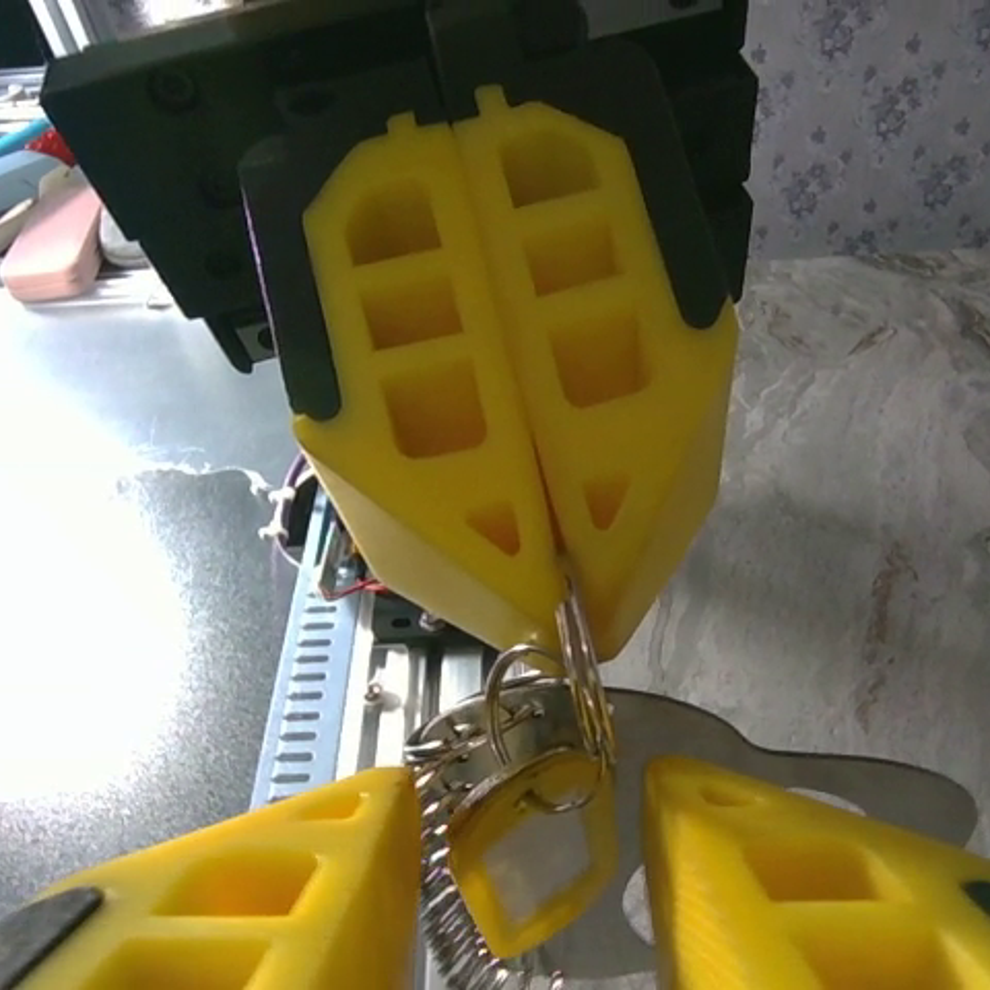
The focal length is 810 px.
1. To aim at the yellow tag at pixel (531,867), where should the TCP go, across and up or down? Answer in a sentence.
Translate 0.0 cm to the left and 0.7 cm down.
